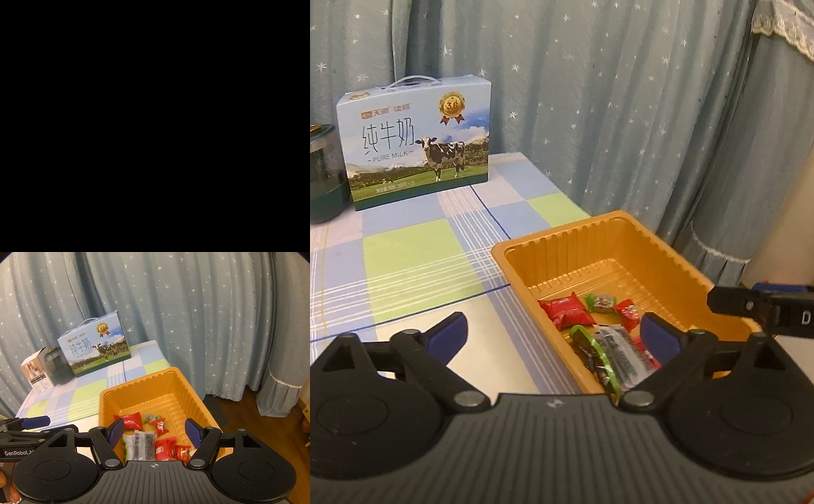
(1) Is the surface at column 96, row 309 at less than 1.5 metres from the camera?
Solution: yep
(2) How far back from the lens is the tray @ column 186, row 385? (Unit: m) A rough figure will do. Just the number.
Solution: 0.32
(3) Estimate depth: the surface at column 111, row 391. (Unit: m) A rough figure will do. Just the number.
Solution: 0.37
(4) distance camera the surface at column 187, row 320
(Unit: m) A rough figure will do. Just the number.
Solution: 0.75
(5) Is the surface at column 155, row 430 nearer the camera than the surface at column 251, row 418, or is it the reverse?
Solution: surface at column 155, row 430
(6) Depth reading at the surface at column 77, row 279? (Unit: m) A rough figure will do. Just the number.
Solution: 0.47
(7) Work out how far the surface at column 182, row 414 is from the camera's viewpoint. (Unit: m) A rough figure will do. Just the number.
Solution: 0.34
